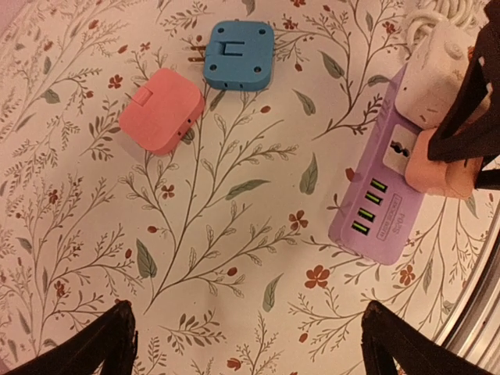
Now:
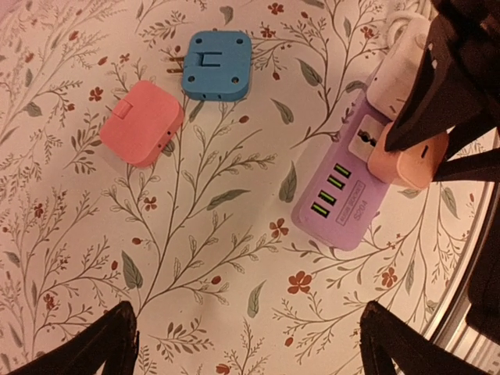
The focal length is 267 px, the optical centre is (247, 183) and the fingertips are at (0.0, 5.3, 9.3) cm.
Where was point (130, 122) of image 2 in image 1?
[149, 109]
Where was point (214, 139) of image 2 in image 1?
[235, 128]
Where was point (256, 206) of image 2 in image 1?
[276, 197]
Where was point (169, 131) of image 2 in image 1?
[190, 119]
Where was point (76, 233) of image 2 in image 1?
[91, 220]
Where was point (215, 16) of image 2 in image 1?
[237, 7]
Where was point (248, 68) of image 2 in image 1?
[270, 58]
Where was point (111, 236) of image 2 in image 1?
[126, 224]
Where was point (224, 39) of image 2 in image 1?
[246, 29]
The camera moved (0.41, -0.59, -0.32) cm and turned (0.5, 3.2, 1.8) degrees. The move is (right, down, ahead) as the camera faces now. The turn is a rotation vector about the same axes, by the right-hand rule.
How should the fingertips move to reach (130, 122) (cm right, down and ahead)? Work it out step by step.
Match in image 1: (149, 109)
Lens distortion: too large to triangulate
Depth by eye ≈ 19.8 cm
Right of the camera ≈ -9.5 cm
Down from the camera ≈ -4.9 cm
From the fingertips = (right, down, depth) - fingertips = (-9.5, -4.9, 19.8) - (0.0, 5.3, 9.3) = (-9.5, -10.2, 10.5) cm
Between the fingers? no
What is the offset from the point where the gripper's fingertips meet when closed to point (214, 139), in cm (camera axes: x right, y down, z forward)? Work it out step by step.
Match in image 1: (235, 128)
Lens distortion: small
Corrected for the turn = (235, 128) rotated by (-0.5, -3.2, -1.8) degrees = (218, 131)
Disparity in y = 131 - 139 = -8 px, too small to triangulate
Depth by eye ≈ 21.1 cm
Right of the camera = (x - centre x) × depth / focal length = (214 - 247) × 21.1 / 267 = -2.6 cm
Down from the camera = (y - centre y) × depth / focal length = (139 - 183) × 21.1 / 267 = -3.5 cm
From the fingertips = (right, down, depth) - fingertips = (-2.6, -3.5, 21.1) - (0.0, 5.3, 9.3) = (-2.6, -8.8, 11.8) cm
Between the fingers? no
